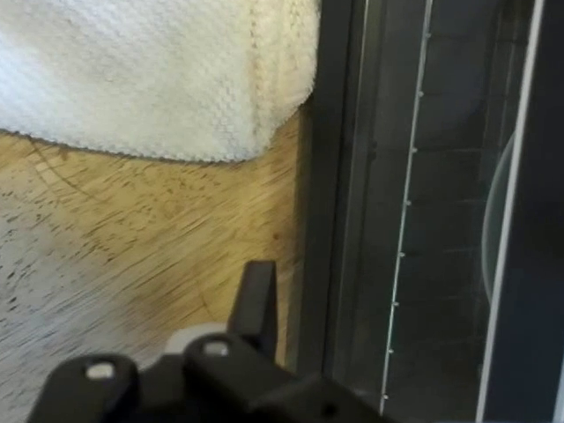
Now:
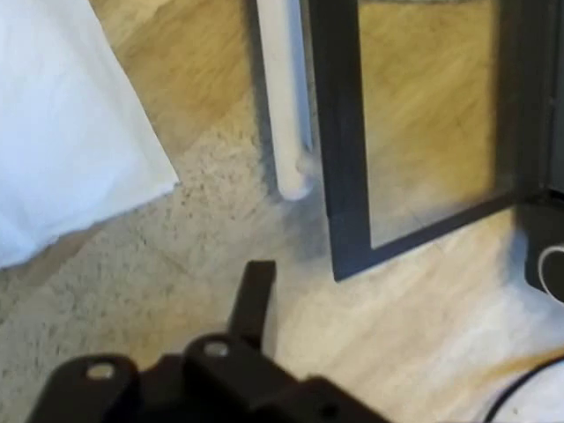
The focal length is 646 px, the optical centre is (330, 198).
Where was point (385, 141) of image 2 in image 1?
[97, 316]
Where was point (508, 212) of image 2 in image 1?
hidden
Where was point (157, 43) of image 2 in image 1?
out of view
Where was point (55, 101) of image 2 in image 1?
out of view
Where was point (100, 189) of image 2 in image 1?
out of view
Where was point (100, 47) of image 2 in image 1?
out of view
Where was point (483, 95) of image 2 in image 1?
[239, 273]
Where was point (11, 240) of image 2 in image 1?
out of view
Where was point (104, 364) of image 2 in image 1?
on the gripper
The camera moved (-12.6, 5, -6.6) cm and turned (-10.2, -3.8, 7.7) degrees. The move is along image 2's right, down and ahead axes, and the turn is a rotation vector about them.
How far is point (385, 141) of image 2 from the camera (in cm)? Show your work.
Match in image 1: (97, 316)
Lens distortion: small
With the camera's turn undone = (97, 316) rotated by (10.2, 3.8, -7.7) degrees = (158, 225)
Shift in x = 158 - 385 = -227 px
Pixels from centre = 158 - 330 = -172 px
Depth = (focal length * move right - pixels from centre * move ahead) / shift = (646 * (-12.6) - (-172) * (-6.6)) / (-227) = (-8139.6 - 1135.2) / (-227) = -9274.8 / (-227) = 40.9 cm
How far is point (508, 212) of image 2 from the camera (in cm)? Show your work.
Match in image 1: hidden, so can't triangulate
Depth ~ 47.9 cm
